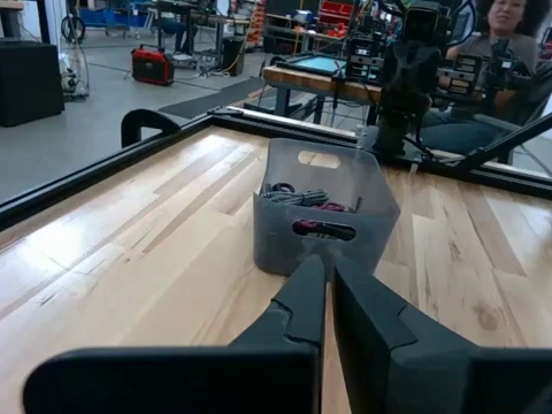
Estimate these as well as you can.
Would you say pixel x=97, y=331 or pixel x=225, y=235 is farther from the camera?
pixel x=225, y=235
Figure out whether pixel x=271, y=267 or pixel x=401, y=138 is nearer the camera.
pixel x=271, y=267
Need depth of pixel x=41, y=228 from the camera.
39.1 centimetres
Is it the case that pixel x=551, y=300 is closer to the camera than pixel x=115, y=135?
yes
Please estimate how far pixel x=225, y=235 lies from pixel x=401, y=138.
42.9 centimetres
